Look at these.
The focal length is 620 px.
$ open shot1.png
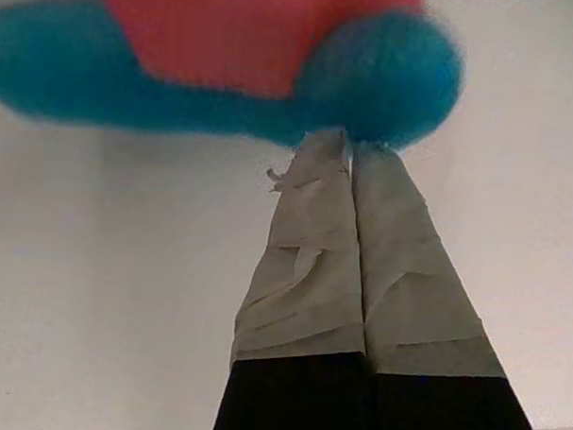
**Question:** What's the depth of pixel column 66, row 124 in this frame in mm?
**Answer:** 181 millimeters.

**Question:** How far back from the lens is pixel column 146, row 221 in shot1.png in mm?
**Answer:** 185 millimeters.

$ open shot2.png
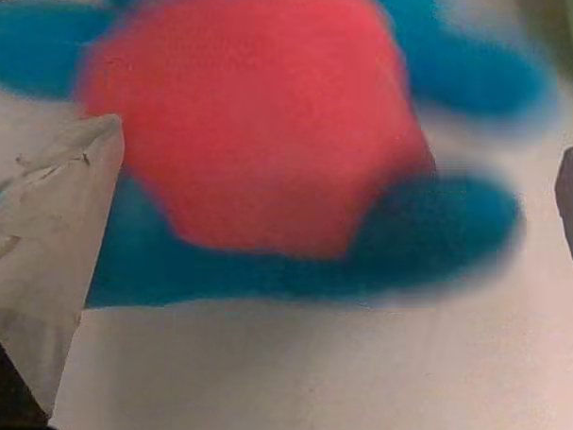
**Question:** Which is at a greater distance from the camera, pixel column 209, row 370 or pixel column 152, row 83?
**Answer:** Pixel column 209, row 370.

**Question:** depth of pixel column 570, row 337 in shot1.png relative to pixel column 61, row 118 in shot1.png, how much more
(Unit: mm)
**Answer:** 42 millimeters.

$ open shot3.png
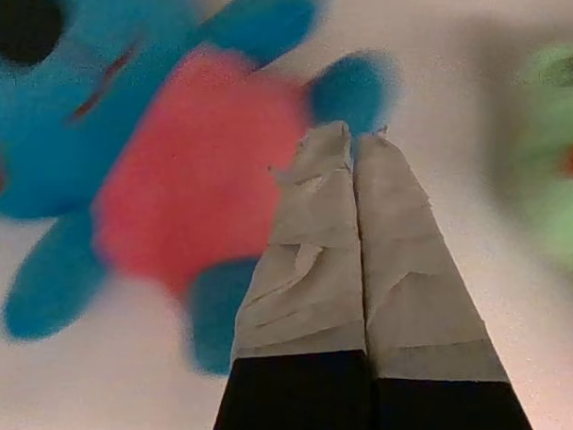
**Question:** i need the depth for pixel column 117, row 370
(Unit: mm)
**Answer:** 230 millimeters.

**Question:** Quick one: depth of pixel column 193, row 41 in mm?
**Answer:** 246 millimeters.

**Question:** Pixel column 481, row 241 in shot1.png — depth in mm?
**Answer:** 207 millimeters.

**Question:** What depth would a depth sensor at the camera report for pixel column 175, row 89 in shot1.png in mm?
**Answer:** 163 millimeters.

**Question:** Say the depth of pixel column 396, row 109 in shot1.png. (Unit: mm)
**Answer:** 134 millimeters.

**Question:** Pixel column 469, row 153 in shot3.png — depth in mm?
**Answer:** 270 millimeters.

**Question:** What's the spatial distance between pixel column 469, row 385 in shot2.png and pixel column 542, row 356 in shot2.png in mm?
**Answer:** 24 millimeters.

